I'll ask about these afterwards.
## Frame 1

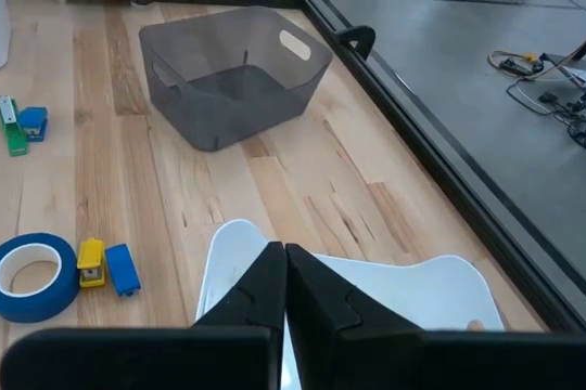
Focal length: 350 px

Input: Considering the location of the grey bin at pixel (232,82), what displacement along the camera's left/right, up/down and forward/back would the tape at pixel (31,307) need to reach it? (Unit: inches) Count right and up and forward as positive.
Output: 4.9, 9.1, 9.7
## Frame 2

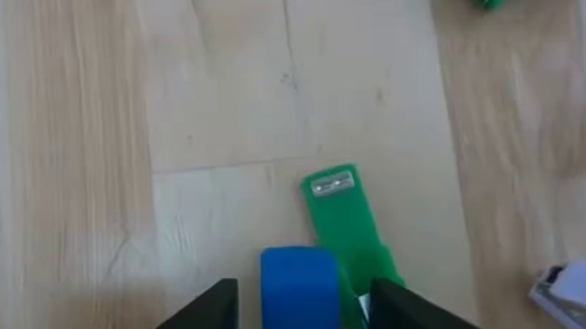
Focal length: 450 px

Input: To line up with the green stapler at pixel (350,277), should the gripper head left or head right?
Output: right
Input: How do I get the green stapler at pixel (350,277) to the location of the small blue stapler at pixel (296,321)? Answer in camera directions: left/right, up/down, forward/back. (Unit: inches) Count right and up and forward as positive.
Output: -0.6, -0.3, -0.7
